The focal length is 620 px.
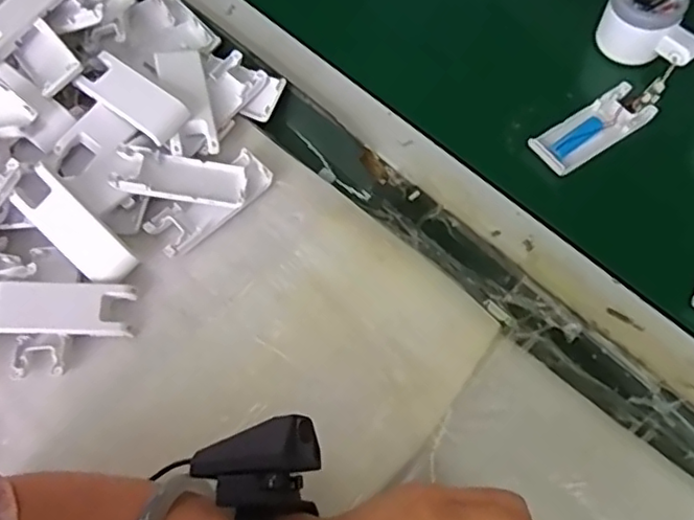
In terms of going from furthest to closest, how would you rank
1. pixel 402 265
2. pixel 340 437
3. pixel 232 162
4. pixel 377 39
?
1. pixel 377 39
2. pixel 232 162
3. pixel 402 265
4. pixel 340 437

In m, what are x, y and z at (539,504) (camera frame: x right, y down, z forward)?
(0.123, 0.157, 0.395)

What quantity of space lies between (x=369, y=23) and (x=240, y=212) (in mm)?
413

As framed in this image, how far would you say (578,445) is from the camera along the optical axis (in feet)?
1.335

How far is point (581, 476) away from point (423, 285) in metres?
0.163

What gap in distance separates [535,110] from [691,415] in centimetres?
26.4

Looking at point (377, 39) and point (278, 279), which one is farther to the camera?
point (377, 39)

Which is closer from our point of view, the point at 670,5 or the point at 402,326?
the point at 402,326

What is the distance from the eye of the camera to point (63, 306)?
0.447 meters

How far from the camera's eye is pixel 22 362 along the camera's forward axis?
441 mm

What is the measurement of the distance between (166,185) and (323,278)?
0.145 m

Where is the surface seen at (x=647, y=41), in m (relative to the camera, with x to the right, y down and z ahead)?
(0.253, -0.184, 0.537)

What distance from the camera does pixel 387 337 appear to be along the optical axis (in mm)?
435

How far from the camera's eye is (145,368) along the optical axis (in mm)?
437

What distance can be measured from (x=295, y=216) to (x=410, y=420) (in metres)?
0.179

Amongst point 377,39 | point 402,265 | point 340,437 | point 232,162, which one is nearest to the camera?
point 340,437

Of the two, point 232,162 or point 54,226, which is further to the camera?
point 232,162

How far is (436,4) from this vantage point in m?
0.790

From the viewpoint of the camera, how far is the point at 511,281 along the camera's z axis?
0.465 metres

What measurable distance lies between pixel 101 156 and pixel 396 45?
453mm

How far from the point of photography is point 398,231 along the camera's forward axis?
0.484m

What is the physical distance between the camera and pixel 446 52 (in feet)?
2.665

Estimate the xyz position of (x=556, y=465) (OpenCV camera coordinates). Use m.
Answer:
(0.137, 0.134, 0.403)
